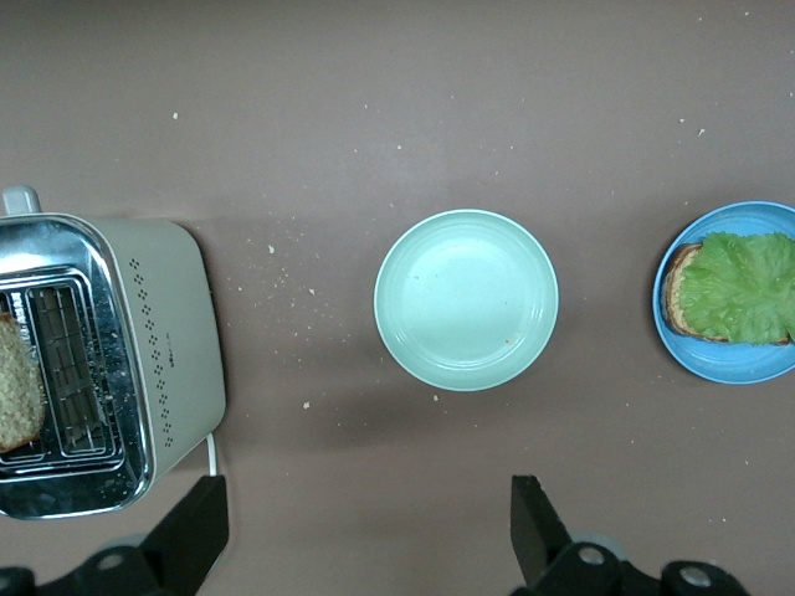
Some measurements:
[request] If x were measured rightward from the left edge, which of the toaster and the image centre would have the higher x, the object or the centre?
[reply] the centre
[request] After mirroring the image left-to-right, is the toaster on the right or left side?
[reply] right
